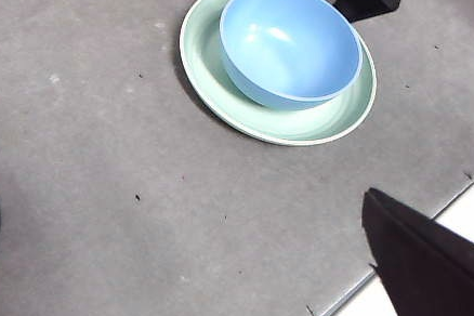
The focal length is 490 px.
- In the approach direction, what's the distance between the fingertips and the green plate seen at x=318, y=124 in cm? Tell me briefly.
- The green plate seen at x=318, y=124: 32.5 centimeters.
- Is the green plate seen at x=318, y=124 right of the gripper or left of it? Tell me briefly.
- Right for the green plate seen at x=318, y=124.
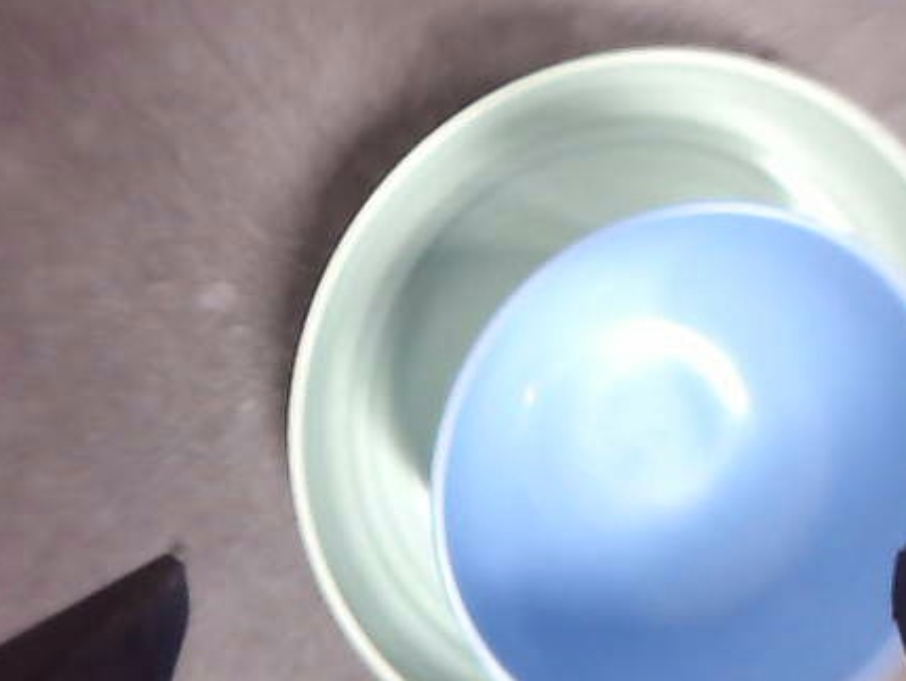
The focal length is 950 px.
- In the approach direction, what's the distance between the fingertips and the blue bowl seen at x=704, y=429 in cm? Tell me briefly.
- The blue bowl seen at x=704, y=429: 15.3 centimeters.
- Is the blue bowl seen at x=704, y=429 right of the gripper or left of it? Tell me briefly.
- Right for the blue bowl seen at x=704, y=429.
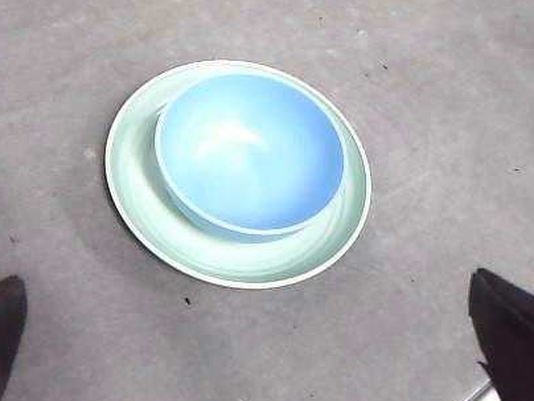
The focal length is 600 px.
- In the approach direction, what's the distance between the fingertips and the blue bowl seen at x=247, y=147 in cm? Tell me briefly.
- The blue bowl seen at x=247, y=147: 33.9 centimeters.
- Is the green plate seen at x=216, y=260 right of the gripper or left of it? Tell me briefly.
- Left for the green plate seen at x=216, y=260.
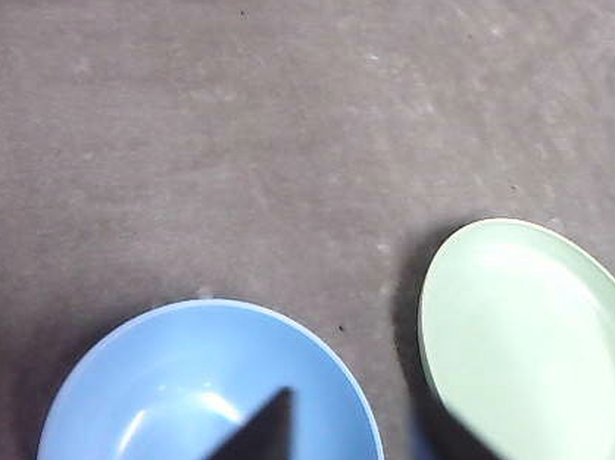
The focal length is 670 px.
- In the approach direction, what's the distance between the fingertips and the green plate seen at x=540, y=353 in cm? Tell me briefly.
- The green plate seen at x=540, y=353: 27.5 centimeters.
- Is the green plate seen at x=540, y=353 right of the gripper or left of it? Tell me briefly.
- Right for the green plate seen at x=540, y=353.
